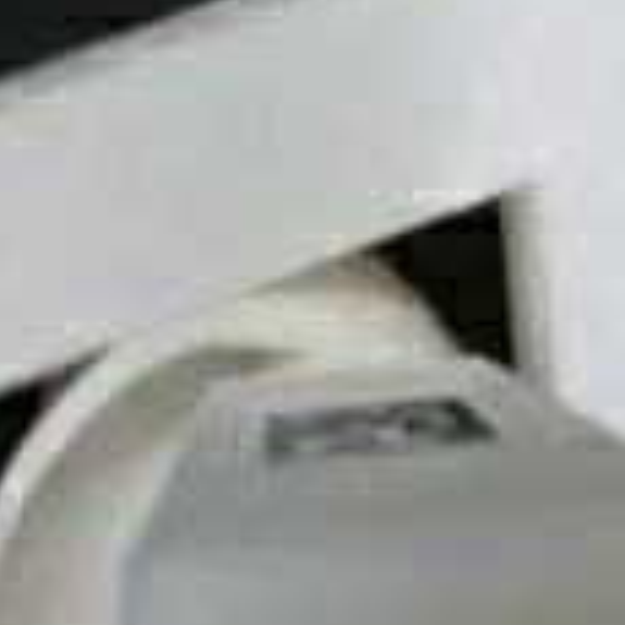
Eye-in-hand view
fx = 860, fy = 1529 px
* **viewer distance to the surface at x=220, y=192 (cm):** 11.3
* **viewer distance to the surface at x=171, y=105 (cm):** 11.1
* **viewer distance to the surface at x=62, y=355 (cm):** 11.6
